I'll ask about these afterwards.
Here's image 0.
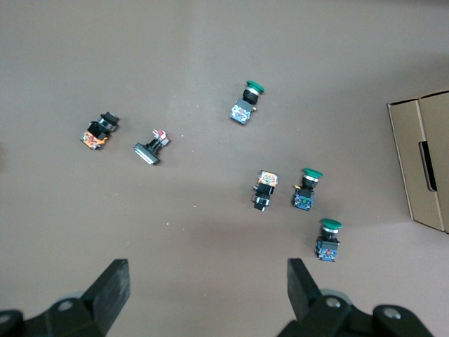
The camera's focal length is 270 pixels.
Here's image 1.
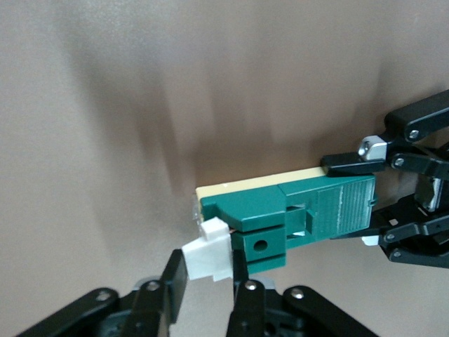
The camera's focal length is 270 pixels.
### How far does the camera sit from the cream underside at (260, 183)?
18.4cm

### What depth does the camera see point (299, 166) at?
19.8cm

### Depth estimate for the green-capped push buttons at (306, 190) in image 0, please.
52.4cm

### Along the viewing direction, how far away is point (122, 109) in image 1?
16.0cm

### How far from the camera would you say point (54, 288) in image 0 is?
58.2cm

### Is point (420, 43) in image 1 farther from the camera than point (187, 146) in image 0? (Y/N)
N

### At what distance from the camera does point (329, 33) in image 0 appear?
51.9cm

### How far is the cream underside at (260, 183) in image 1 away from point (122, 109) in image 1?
9.8cm

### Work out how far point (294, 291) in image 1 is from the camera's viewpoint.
11.1cm

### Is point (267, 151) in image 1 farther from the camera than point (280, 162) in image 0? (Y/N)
N

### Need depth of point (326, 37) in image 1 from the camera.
16.8cm

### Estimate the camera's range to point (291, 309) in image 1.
10.3cm

